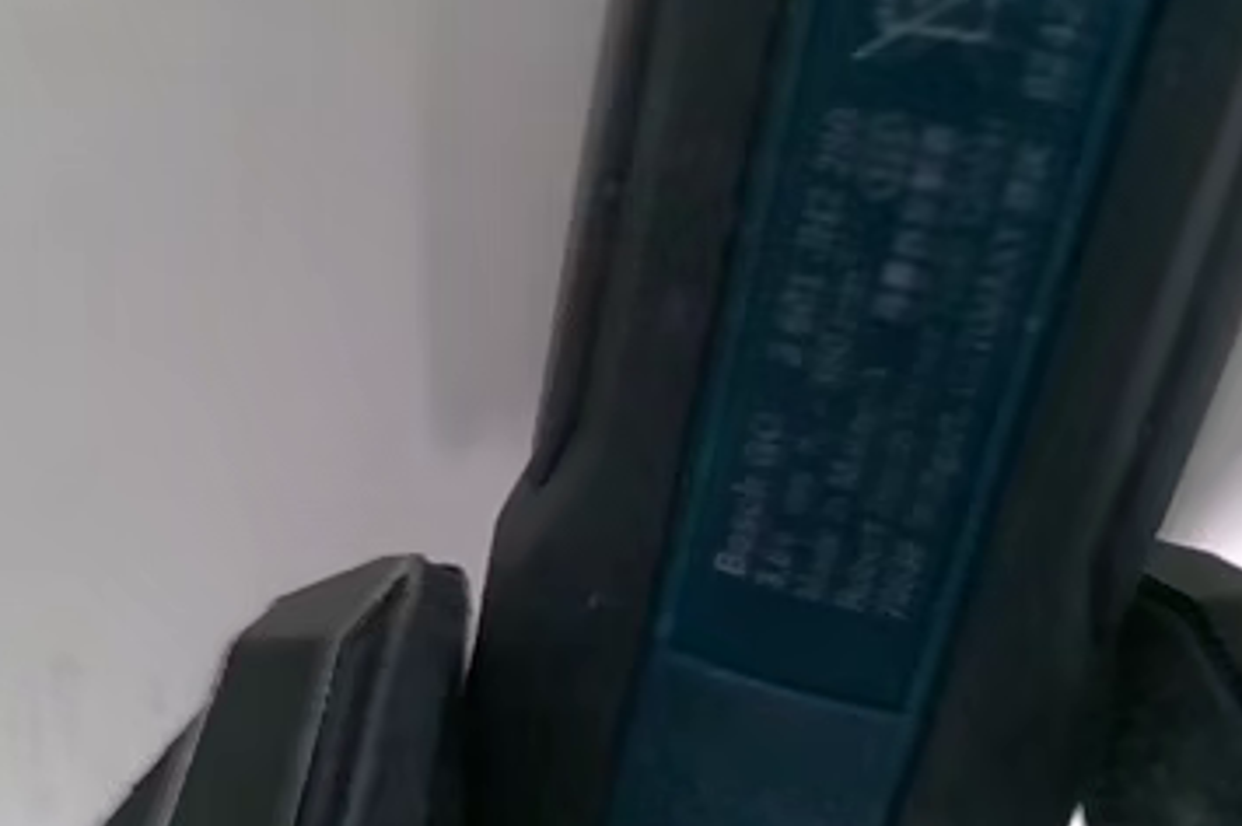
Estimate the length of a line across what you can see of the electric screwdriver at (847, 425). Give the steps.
Real span ≈ 3.3 cm
Edges: (558, 322), (1151, 534)
Span in pixels = √((1151 - 558)² + (534 - 322)²) = 630 px
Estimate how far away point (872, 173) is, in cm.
6.1
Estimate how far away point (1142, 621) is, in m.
0.079
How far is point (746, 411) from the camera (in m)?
0.065
